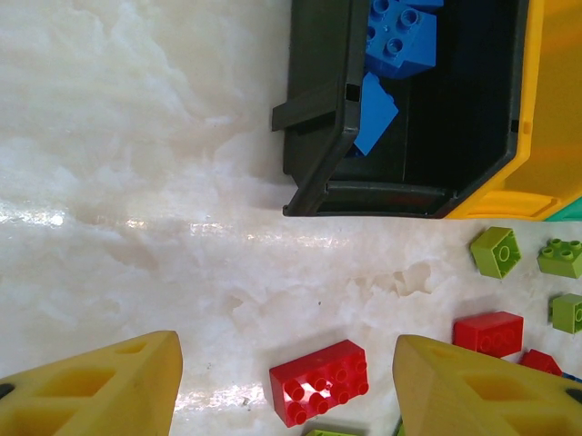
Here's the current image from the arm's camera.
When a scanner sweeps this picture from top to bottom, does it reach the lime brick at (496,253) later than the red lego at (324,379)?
No
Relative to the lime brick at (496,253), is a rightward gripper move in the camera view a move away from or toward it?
Toward
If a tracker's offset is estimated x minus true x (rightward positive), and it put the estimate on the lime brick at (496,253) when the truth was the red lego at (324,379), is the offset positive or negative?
Positive
